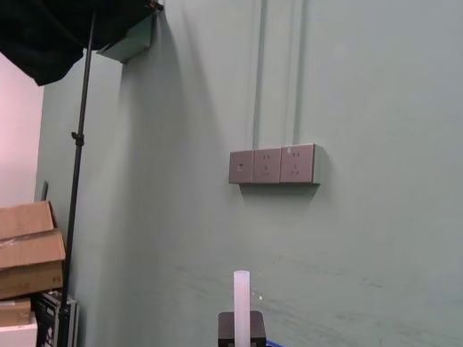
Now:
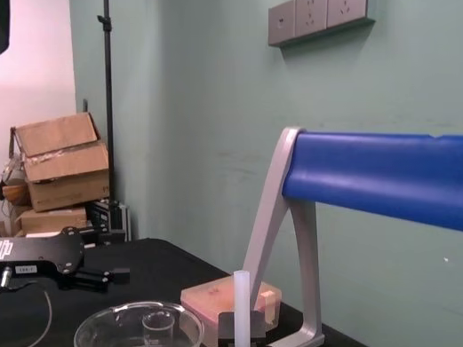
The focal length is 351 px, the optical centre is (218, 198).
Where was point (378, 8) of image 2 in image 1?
[322, 176]
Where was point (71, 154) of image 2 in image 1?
[24, 243]
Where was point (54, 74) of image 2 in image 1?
[18, 154]
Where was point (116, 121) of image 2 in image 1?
[76, 211]
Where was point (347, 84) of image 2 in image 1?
[296, 231]
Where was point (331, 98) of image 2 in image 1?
[282, 240]
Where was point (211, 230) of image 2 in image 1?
[162, 342]
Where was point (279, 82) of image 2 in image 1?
[237, 214]
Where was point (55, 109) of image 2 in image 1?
[13, 188]
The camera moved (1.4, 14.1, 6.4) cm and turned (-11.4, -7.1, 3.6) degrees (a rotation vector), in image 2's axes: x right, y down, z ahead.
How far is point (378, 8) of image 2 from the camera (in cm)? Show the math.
Same point in image 1: (322, 176)
Lens distortion: small
With the camera's turn undone = (322, 176) rotated by (11.4, 7.1, -3.6) degrees = (372, 93)
Disparity in y = 93 − 8 = 85 px
Pixels from centre = 93 − 198 = -105 px
Depth = (focal length × move down − pixels from centre × move ahead) / disparity = (351 × 14.1 − (-105) × 6.4) / 85 = (4949.1 − (-672)) / 85 = 5621.1 / 85 = 66.1 cm
